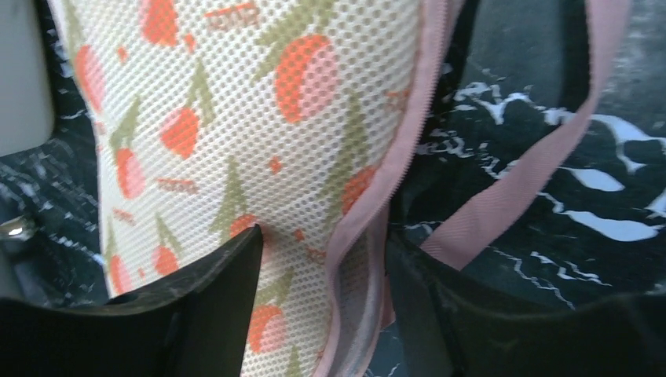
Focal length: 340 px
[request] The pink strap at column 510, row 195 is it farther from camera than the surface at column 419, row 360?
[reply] yes
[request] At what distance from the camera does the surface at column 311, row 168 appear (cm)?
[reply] 12.3 centimeters
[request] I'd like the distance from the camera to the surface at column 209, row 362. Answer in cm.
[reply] 8.3 centimeters
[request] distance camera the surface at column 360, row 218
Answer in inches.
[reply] 4.8 inches
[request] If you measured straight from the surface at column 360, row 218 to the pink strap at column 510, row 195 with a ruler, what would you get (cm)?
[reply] 6.1 centimeters
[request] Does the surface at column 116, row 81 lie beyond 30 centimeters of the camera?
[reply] no
